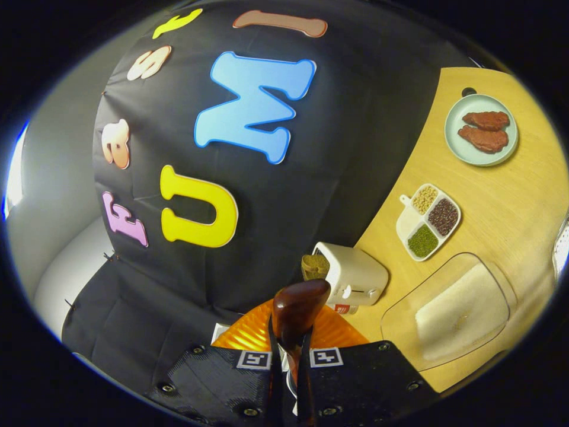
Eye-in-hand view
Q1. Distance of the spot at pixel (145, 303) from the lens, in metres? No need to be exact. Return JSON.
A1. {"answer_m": 0.73}

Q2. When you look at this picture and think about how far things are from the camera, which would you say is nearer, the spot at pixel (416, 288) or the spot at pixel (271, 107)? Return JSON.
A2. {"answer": "spot at pixel (416, 288)"}

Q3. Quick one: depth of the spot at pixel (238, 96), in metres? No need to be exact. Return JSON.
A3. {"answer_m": 0.41}

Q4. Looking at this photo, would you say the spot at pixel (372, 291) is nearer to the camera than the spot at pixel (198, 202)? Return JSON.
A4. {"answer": true}

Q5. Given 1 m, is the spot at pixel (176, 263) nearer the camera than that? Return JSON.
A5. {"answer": true}

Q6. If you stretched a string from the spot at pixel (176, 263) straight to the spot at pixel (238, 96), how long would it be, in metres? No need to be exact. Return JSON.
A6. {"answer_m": 0.75}

